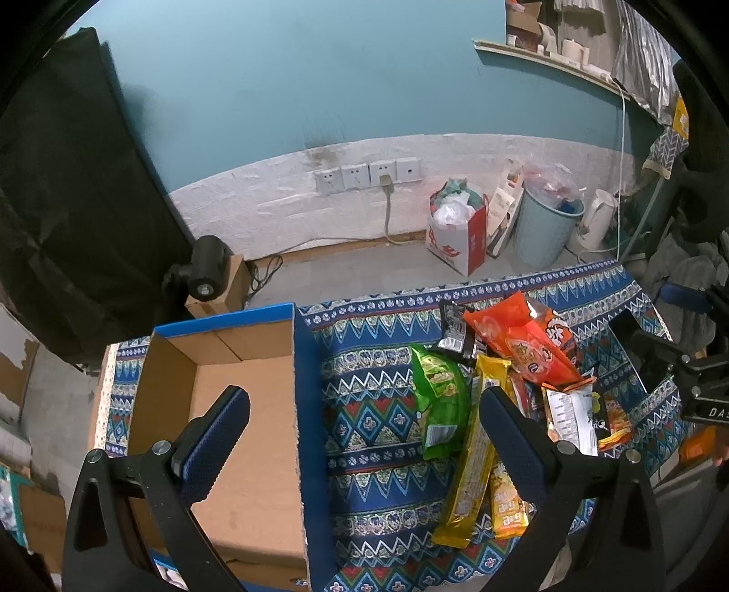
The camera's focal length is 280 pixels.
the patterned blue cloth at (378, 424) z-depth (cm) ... 30.5
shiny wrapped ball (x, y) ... Not in frame.
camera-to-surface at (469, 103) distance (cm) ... 62.0
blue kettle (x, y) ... Blue kettle not visible.
